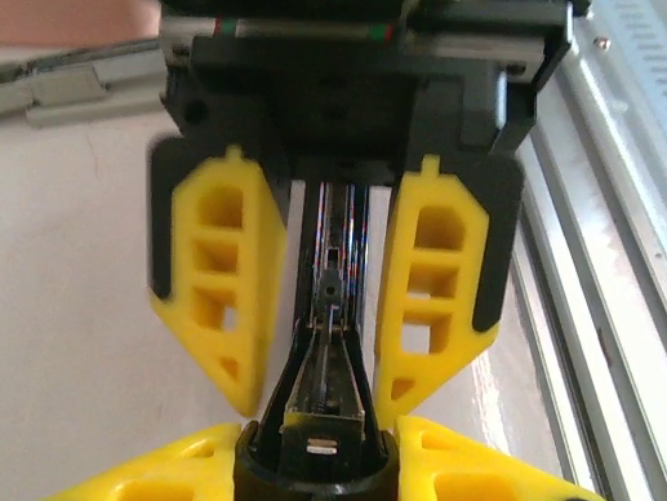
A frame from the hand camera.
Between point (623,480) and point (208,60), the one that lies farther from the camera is point (623,480).
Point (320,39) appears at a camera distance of 112 mm.
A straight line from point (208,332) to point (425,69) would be 76 mm long.
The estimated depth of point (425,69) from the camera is 109 mm.
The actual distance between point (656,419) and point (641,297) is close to 59 mm.
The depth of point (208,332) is 117 mm.
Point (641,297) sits 251 mm from the camera.
